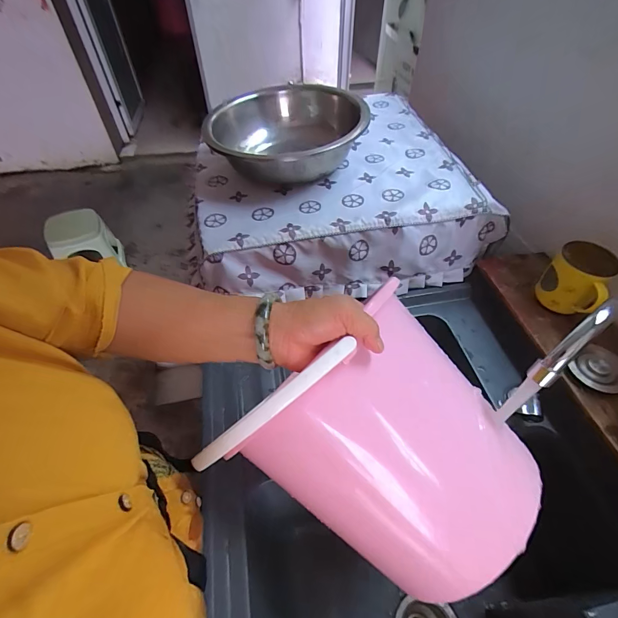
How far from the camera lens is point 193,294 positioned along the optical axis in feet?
1.078

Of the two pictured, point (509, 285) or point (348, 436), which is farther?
point (509, 285)

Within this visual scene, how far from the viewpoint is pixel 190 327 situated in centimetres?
32.9

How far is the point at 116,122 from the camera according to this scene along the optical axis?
2.130 m

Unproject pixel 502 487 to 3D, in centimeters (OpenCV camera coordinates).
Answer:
(20.1, 18.6, 36.3)

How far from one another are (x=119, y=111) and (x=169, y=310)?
2.406 metres

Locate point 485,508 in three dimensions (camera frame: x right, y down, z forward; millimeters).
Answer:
(180, 204, 355)

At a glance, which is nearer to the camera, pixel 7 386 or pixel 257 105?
pixel 7 386

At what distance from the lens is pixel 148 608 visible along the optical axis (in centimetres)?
22.0

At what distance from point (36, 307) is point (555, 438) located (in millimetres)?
685

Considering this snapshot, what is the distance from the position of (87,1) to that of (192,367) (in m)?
1.871

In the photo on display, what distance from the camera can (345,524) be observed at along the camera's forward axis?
393mm

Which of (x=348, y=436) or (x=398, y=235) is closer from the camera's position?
(x=348, y=436)

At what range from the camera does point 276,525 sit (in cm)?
63.5

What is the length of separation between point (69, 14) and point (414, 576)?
2.475m

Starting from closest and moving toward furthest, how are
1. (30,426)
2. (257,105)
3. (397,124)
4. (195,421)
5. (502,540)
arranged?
(30,426)
(502,540)
(257,105)
(397,124)
(195,421)

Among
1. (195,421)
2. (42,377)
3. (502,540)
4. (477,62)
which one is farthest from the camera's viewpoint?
(195,421)

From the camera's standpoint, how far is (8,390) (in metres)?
0.223

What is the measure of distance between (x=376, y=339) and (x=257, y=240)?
345mm

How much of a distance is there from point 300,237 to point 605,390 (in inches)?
20.46

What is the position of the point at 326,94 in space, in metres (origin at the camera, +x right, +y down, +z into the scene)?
(0.037, -0.445, 0.722)

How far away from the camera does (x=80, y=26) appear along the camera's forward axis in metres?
1.732

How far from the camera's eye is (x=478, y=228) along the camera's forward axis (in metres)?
0.660
